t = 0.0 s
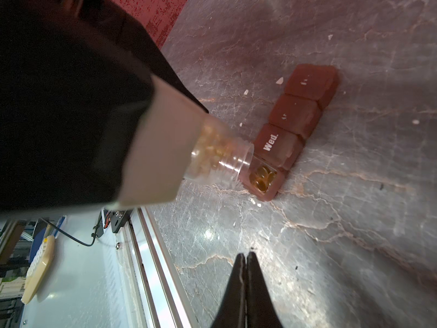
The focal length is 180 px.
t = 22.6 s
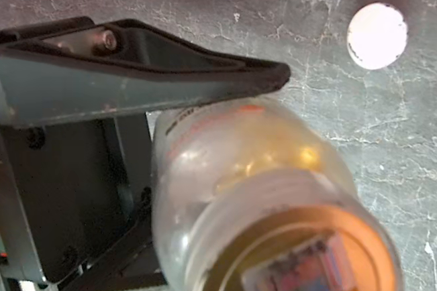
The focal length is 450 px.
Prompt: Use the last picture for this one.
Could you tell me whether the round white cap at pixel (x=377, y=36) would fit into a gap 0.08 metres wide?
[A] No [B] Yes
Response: [B] Yes

